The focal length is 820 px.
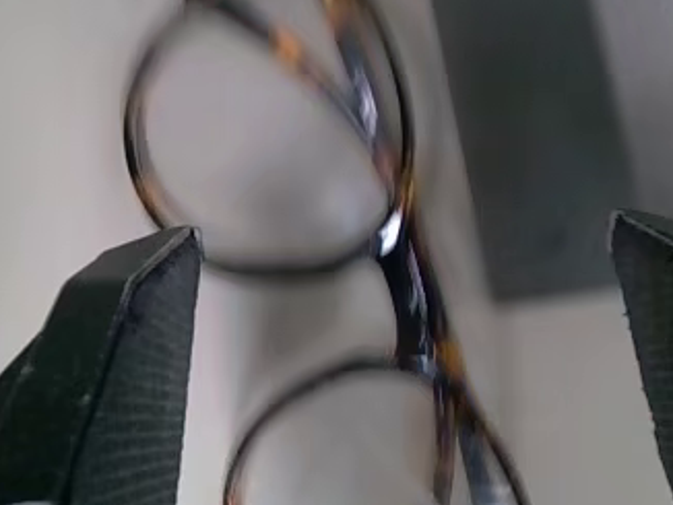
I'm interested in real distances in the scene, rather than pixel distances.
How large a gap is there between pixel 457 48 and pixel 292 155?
0.038 metres

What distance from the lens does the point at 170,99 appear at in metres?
0.140

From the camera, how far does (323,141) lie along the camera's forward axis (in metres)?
0.147

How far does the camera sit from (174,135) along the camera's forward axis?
0.460 feet

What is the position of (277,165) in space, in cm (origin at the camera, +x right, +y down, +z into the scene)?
(-1.0, -1.6, 14.5)

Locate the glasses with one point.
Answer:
(399, 277)

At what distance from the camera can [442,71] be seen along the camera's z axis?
152mm

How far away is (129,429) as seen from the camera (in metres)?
0.073

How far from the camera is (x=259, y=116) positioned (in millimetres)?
145

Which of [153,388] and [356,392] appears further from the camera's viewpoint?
[356,392]

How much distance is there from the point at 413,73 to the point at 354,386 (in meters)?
0.059

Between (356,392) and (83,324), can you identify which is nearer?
(83,324)

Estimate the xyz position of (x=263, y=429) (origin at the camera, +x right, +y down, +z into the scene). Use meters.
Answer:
(-0.012, 0.030, 0.141)

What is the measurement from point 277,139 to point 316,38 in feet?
0.068

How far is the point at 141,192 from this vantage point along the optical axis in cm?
13.8

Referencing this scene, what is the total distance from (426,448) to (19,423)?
95 millimetres

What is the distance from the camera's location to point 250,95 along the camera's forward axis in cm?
14.4
